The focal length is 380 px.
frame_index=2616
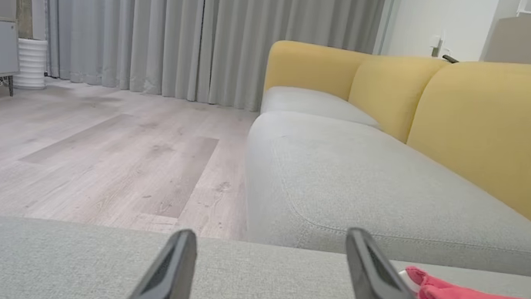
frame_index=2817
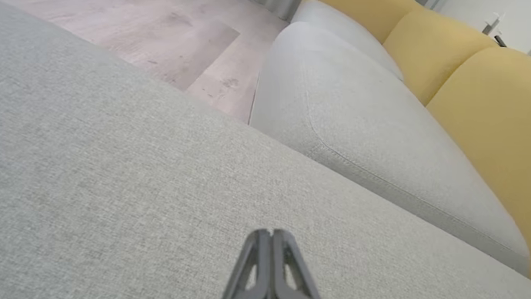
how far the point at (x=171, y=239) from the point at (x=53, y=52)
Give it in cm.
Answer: 22 centimetres
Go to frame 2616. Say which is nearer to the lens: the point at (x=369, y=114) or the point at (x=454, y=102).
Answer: The point at (x=454, y=102)
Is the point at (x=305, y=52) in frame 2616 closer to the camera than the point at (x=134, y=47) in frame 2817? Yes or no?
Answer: No
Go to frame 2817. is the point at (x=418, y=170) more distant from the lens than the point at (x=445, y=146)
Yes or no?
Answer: No
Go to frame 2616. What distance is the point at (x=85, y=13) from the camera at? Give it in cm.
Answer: 350 centimetres
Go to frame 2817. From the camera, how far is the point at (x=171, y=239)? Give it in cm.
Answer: 20 centimetres
